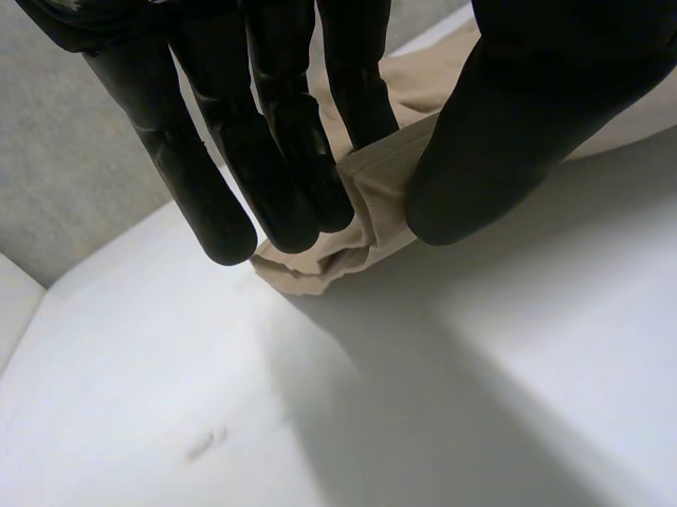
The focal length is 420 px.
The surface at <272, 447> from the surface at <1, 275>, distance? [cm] 62.1 centimeters
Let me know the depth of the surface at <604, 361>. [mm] 161 millimeters
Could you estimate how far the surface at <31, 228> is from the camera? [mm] 664 millimeters
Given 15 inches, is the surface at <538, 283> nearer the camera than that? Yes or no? yes
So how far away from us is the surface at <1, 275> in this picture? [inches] 24.0 inches
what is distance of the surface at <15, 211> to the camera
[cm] 64.7 centimeters
